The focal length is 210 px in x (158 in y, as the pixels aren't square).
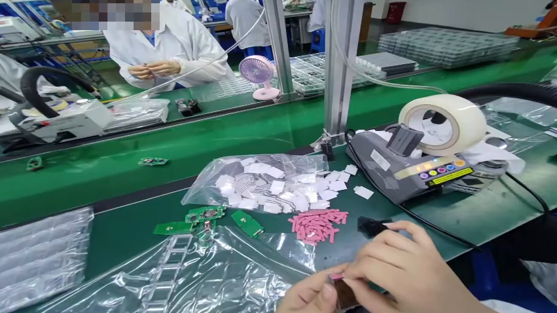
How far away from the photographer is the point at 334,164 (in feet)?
1.635

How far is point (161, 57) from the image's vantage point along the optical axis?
936 millimetres

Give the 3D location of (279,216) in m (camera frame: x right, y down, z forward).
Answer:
(0.005, 0.154, 0.420)

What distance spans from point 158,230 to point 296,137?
70.6 centimetres

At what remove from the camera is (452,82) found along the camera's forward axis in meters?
0.935

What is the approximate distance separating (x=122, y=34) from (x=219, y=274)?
1213 millimetres

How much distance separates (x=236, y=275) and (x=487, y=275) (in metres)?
0.986

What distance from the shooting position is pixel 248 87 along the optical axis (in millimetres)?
897

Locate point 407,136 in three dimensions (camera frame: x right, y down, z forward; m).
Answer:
(0.200, -0.040, 0.298)

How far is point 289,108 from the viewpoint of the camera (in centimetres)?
81.2

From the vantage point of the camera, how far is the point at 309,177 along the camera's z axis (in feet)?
1.488

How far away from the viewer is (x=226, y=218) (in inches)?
17.06

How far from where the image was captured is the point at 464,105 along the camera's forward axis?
0.247 m

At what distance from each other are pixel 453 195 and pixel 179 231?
0.552 m

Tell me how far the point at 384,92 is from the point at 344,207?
2.183 feet

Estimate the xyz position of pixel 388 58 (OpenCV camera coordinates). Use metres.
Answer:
(0.520, -0.620, 0.879)

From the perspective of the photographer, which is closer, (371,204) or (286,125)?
(371,204)

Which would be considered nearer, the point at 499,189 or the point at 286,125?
the point at 499,189

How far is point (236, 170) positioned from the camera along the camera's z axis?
495 millimetres

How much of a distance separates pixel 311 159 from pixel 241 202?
0.196 m
